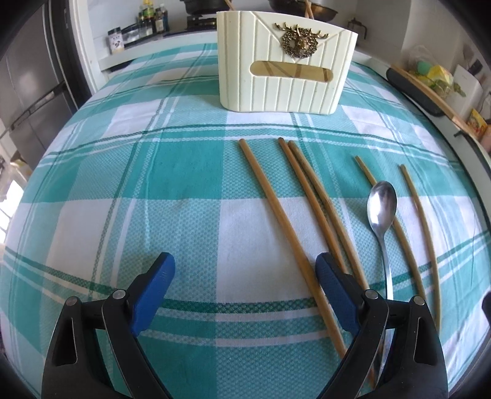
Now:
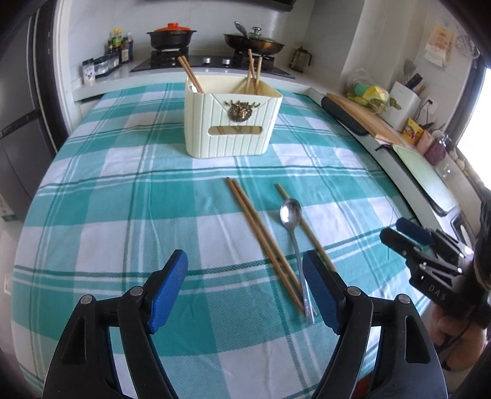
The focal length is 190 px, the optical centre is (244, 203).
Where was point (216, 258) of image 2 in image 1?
[247, 284]
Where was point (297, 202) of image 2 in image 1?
[392, 188]
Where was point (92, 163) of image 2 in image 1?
[97, 125]
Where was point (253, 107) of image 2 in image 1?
[319, 38]
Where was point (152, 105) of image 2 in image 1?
[185, 62]
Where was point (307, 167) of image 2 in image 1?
[389, 141]
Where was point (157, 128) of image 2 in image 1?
[186, 81]
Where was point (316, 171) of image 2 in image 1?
[400, 148]
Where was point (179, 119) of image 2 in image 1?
[215, 71]
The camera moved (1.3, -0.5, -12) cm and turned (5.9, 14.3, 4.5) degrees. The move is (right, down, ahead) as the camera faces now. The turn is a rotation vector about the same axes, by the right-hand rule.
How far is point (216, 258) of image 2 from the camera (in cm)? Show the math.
Same point in image 1: (247, 284)
Lens distortion: too large to triangulate
Estimated depth ≈ 22.2 cm
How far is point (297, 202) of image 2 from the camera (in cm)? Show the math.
Same point in image 1: (392, 188)
Lens distortion: too large to triangulate
Estimated depth ≈ 27.5 cm
